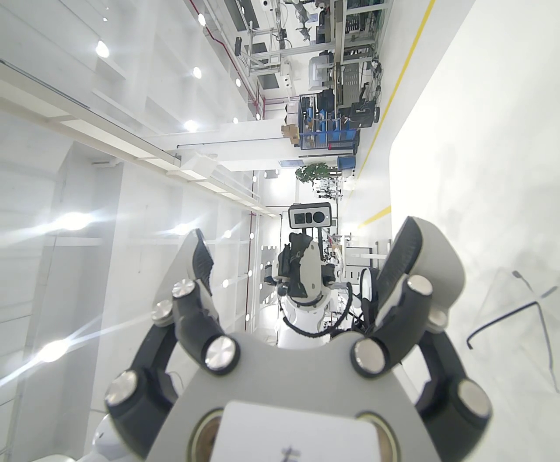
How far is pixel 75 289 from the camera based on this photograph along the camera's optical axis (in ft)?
11.771

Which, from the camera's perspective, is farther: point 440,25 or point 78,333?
point 78,333

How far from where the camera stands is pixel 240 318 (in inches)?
273.84

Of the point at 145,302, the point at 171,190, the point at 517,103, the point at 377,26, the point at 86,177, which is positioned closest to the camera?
the point at 517,103

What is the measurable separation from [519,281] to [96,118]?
537.2 centimetres

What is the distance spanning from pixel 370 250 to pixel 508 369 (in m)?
3.718

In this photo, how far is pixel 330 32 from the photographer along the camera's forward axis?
3.320 meters

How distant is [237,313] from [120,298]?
3682mm

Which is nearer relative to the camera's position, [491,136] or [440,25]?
[491,136]

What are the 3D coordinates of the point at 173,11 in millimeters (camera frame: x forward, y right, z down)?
(4835, -3061, -5101)

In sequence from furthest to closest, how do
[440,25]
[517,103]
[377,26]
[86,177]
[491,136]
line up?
[86,177] → [377,26] → [440,25] → [491,136] → [517,103]

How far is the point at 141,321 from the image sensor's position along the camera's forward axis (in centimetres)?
437.2

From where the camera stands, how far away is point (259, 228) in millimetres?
8159

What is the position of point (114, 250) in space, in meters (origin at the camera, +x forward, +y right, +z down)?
(4.082, -3.814, 0.709)

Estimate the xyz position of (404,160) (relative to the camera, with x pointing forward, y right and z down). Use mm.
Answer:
(481, 268, -138)

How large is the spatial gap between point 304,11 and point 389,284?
3.992 metres

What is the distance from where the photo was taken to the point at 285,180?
782.2 centimetres

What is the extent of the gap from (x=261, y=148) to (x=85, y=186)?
12.791ft

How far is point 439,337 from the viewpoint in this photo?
7.1cm

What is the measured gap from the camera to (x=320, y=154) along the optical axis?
542.3cm

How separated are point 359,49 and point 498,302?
4.491 metres

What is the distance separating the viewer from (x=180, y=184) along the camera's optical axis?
563.1 centimetres

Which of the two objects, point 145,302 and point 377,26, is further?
point 145,302
